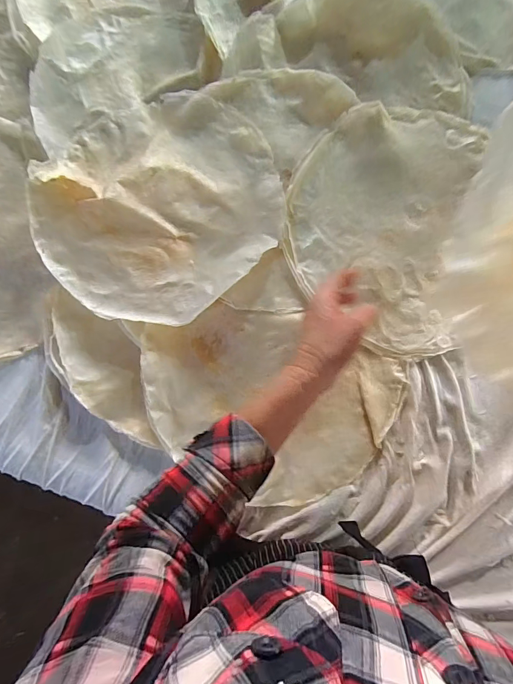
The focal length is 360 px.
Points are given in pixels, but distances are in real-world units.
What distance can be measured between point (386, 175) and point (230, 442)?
42.5 cm

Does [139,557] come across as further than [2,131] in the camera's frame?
No

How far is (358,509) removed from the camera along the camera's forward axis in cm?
45.2

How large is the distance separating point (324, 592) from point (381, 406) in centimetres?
28.4

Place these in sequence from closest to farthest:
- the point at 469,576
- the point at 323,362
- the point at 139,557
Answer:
the point at 139,557
the point at 323,362
the point at 469,576

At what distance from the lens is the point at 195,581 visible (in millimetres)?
278

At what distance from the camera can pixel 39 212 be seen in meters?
0.466

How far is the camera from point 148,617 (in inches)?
8.20

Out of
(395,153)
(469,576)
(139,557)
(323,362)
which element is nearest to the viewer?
(139,557)

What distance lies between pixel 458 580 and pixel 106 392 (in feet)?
1.594

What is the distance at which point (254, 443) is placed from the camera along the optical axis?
30.9 cm

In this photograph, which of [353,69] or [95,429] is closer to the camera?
[95,429]

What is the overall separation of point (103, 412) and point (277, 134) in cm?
45.1

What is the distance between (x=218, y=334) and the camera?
484 millimetres

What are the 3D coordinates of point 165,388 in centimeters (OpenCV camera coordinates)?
(-11.6, 5.9, 45.9)

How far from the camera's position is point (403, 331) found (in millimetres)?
489

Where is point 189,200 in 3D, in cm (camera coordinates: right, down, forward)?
(-9.2, -19.3, 49.6)

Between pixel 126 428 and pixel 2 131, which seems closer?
pixel 126 428

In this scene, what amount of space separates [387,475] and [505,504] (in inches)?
5.87

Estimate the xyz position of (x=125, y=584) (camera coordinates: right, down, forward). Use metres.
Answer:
(-0.082, 0.150, 0.225)

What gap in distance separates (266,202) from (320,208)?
0.076m

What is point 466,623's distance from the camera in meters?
0.258

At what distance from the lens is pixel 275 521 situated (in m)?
0.445
